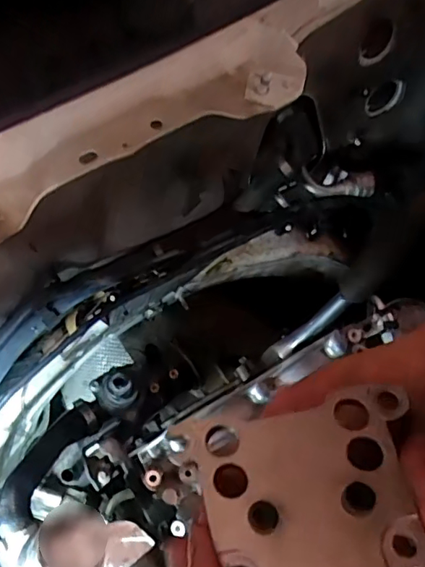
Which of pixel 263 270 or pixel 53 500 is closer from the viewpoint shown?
pixel 53 500

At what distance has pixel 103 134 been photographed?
1.358ft

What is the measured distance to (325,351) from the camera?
47.5cm

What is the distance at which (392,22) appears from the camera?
1.863ft

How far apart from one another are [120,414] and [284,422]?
367 mm

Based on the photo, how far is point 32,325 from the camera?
511mm

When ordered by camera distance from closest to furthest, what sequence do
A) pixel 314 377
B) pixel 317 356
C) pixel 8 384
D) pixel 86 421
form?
pixel 314 377 → pixel 317 356 → pixel 86 421 → pixel 8 384

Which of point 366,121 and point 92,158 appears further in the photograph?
point 366,121

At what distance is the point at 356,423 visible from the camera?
0.639 ft

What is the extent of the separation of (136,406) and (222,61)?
32.9cm

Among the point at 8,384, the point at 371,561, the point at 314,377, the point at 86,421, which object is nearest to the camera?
the point at 371,561

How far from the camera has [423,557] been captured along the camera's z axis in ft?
0.56

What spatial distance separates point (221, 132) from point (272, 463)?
0.38 metres

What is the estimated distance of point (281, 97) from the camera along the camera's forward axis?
0.47 metres

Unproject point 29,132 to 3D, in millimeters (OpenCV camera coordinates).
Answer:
(-132, -109, 385)

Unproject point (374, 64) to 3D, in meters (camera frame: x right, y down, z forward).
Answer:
(0.171, -0.232, 0.604)

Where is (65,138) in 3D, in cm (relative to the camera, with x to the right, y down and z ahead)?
(-11.0, -10.8, 40.0)

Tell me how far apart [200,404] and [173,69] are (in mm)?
410

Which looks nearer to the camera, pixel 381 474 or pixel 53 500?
pixel 381 474

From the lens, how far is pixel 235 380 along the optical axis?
70.9cm

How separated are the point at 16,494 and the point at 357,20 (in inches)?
21.09

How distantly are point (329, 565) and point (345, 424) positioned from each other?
48 mm

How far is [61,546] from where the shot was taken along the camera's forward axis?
15.59 inches
